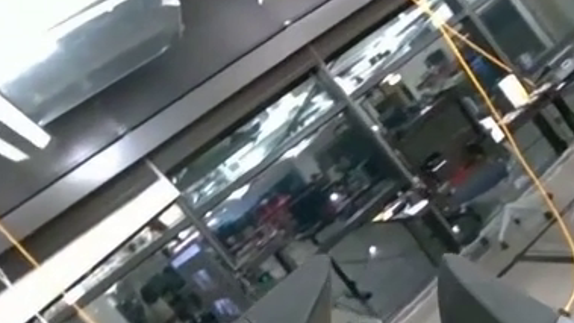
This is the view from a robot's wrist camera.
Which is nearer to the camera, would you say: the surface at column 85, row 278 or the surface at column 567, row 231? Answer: The surface at column 567, row 231.
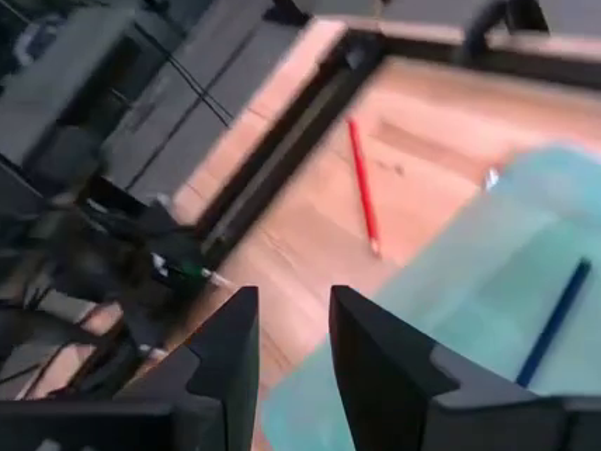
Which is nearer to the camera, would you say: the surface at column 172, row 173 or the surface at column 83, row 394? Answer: The surface at column 83, row 394.
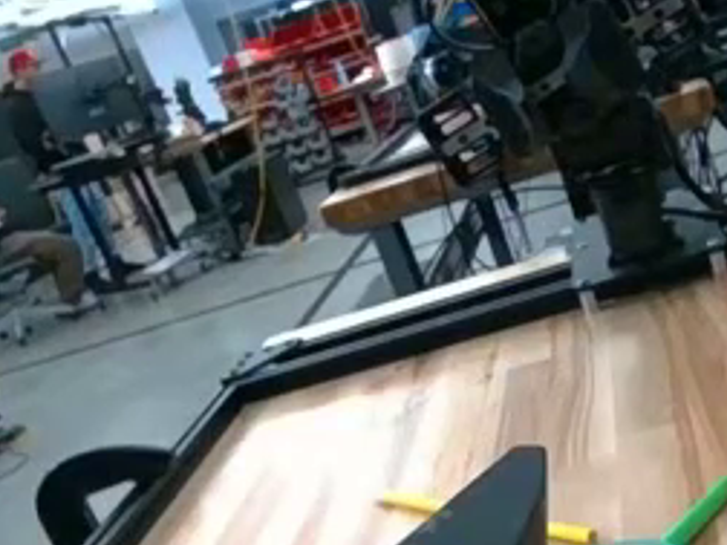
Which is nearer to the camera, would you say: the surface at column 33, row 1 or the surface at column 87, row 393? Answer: The surface at column 87, row 393.
